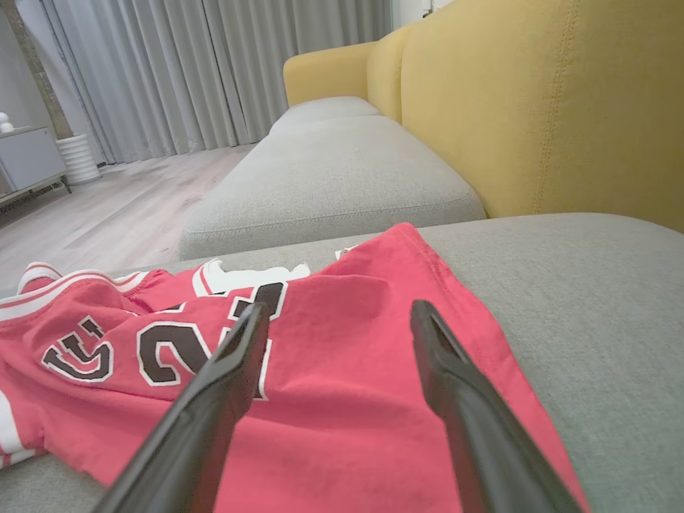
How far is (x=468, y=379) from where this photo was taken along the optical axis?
76 millimetres

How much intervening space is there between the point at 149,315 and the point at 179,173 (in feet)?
9.264

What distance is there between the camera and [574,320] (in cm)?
23.2

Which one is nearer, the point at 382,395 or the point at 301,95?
the point at 382,395

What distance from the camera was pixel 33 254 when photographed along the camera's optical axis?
5.141ft

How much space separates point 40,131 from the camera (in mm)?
2379

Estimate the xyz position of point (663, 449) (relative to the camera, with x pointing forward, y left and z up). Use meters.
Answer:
(0.151, -0.148, -0.088)

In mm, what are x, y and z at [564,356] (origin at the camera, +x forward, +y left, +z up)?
(205, -132, -60)

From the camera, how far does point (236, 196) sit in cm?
67.5

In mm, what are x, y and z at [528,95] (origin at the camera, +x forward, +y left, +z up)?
(510, -261, 225)

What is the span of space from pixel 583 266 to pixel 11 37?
389.2cm

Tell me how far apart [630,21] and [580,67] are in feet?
0.218

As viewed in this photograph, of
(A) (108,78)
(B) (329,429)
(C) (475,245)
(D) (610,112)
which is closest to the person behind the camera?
(B) (329,429)

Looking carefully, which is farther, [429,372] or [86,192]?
[86,192]

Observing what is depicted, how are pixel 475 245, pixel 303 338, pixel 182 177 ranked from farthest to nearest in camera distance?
pixel 182 177, pixel 475 245, pixel 303 338

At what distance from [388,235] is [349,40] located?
3451 mm

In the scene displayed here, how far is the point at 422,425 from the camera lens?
16.3cm

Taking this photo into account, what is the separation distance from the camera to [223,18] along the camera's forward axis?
3.097 meters

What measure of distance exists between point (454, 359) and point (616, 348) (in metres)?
0.190

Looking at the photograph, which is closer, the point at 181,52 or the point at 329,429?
the point at 329,429

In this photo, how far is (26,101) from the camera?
8.664 feet

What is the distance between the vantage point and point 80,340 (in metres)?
0.217

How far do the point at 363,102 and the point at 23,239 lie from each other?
2006 millimetres
